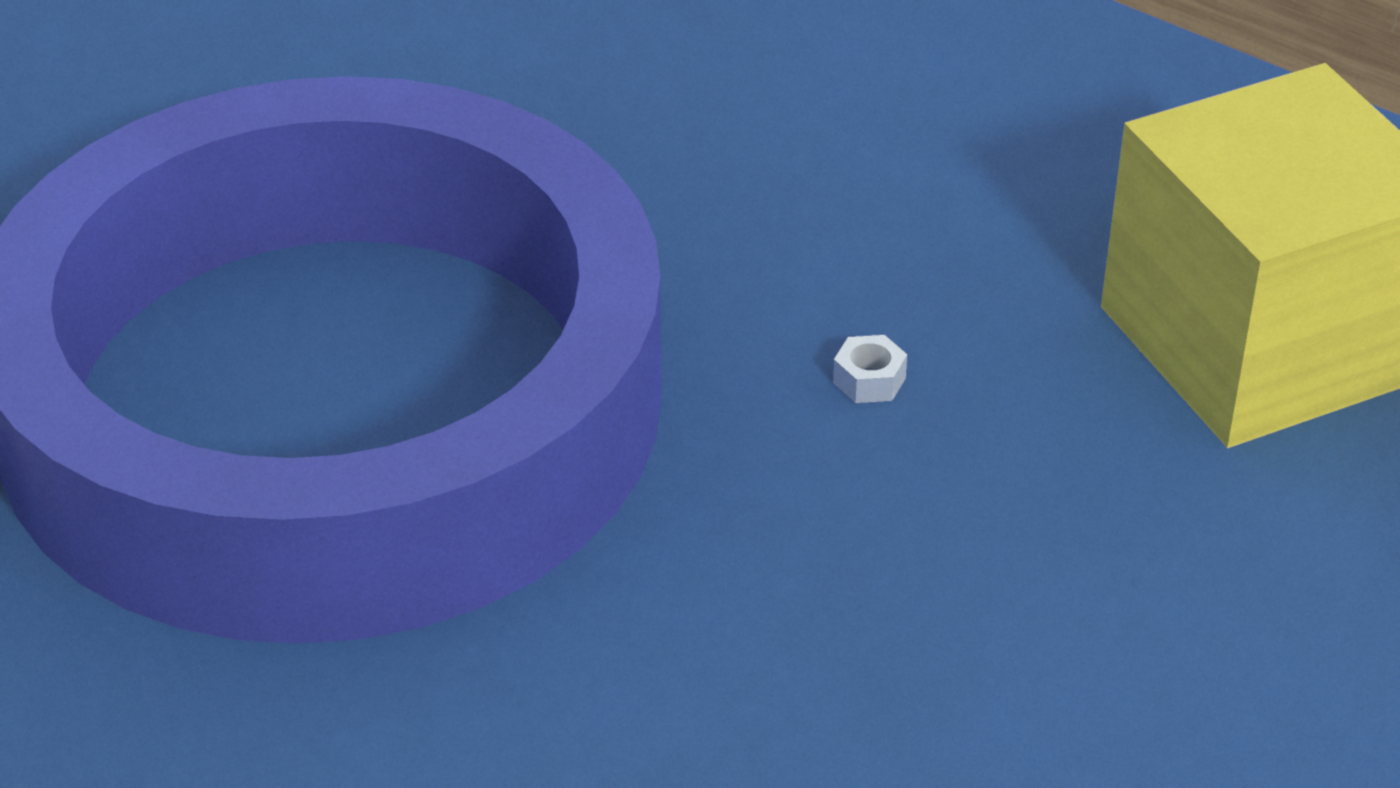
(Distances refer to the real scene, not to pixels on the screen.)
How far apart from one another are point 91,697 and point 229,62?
0.147 m

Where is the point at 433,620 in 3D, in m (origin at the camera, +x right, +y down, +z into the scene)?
(-0.037, 0.031, 0.384)

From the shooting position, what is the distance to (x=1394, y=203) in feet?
1.302

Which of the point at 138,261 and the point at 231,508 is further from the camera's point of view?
the point at 138,261

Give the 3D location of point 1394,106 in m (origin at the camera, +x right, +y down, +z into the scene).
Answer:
(0.230, -0.095, 0.919)

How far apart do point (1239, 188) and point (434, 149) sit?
0.123 metres

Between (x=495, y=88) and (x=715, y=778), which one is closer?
(x=715, y=778)

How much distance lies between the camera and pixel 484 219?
43.5cm

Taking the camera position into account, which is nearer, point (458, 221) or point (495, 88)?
point (458, 221)

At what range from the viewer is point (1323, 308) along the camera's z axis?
400 millimetres

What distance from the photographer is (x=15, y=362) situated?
38.9 cm

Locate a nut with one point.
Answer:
(870, 358)

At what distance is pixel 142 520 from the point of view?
1.219 feet

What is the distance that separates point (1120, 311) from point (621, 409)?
0.087 metres

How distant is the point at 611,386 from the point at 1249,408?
0.096 m

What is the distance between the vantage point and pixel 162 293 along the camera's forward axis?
0.437 metres

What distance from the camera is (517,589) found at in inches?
15.33

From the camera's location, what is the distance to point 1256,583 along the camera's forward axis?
1.282ft
